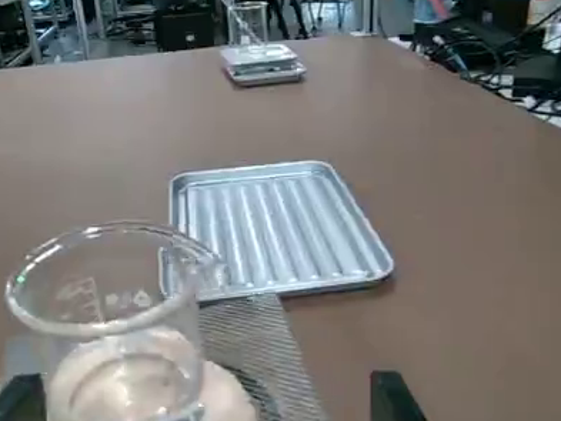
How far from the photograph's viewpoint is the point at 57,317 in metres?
0.221

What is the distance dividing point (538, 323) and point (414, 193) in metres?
0.229

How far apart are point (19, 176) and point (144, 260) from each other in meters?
0.537

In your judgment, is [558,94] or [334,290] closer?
[334,290]

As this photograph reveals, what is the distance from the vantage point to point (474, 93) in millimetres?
968

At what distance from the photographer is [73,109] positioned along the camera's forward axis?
97.6cm

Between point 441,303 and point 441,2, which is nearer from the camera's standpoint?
point 441,303

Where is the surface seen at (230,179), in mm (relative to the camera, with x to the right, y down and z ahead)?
(-61, -39, 668)

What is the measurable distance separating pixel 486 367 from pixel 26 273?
12.38 inches

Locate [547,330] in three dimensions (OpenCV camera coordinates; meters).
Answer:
(0.201, 0.090, 0.435)

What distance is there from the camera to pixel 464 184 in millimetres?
654

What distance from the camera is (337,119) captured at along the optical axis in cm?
87.2

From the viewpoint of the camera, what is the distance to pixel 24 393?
0.124 metres

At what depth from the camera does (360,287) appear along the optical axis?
481 millimetres

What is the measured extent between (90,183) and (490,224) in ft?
1.544

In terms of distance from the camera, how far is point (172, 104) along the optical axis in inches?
38.16

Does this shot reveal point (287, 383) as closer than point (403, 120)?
Yes
